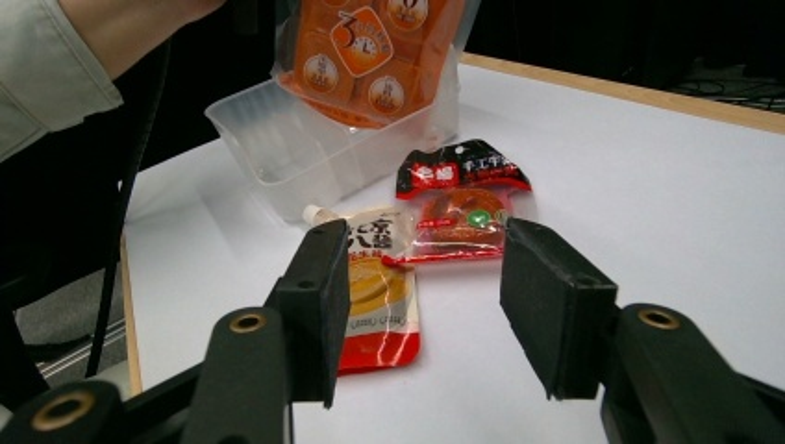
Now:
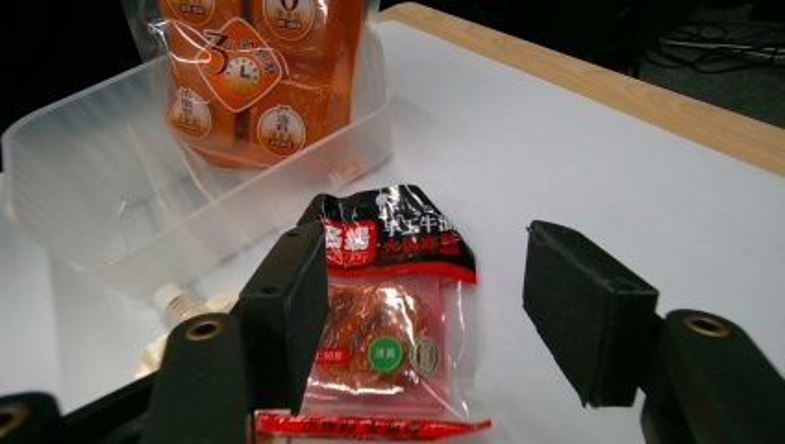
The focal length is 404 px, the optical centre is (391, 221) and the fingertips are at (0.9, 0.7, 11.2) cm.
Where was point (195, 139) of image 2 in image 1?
[321, 94]
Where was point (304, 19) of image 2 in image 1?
[418, 16]
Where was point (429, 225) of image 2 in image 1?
[495, 162]
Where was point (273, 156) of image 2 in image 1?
[377, 113]
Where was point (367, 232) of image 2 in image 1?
[451, 169]
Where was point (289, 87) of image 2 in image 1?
[397, 65]
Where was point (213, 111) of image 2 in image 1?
[340, 74]
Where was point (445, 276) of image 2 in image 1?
[509, 188]
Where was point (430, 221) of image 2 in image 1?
[495, 159]
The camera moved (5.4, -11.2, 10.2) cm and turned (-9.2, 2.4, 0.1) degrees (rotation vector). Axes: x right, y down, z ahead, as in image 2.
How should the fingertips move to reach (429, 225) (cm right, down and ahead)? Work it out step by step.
Match in image 1: (495, 162)
Lens distortion: small
Corrected for the turn = (495, 162) rotated by (9.2, -2.4, -0.1) degrees = (480, 94)
Parallax in y = 94 - 225 = -131 px
Pixels from centre = 94 - 221 = -127 px
Depth = (focal length · move down - pixels from centre · move ahead) / parallax = (404 · (-11.2) - (-127) · 10.2) / (-131) = (-4524.8 - (-1295.4)) / (-131) = -3229.4 / (-131) = 24.7 cm
Right of the camera = (x - centre x) · depth / focal length = (429 - 391) · 24.7 / 404 = 2.3 cm
Down from the camera = (y - centre y) · depth / focal length = (225 - 221) · 24.7 / 404 = 0.2 cm
Offset = (right, down, depth) - fingertips = (2.3, 0.2, 24.7) - (0.9, 0.7, 11.2) = (1.4, -0.5, 13.5) cm
Would closing now pinch that exact spot? no
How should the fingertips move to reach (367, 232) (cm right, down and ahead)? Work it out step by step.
Match in image 1: (451, 169)
Lens distortion: small
Corrected for the turn = (451, 169) rotated by (9.2, -2.4, -0.1) degrees = (435, 101)
Parallax in y = 101 - 232 = -131 px
Pixels from centre = 101 - 221 = -120 px
Depth = (focal length · move down - pixels from centre · move ahead) / parallax = (404 · (-11.2) - (-120) · 10.2) / (-131) = (-4524.8 - (-1224)) / (-131) = -3300.8 / (-131) = 25.2 cm
Right of the camera = (x - centre x) · depth / focal length = (367 - 391) · 25.2 / 404 = -1.5 cm
Down from the camera = (y - centre y) · depth / focal length = (232 - 221) · 25.2 / 404 = 0.7 cm
Offset = (right, down, depth) - fingertips = (-1.5, 0.7, 25.2) - (0.9, 0.7, 11.2) = (-2.4, 0.0, 14.0) cm
Would closing now pinch that exact spot? no
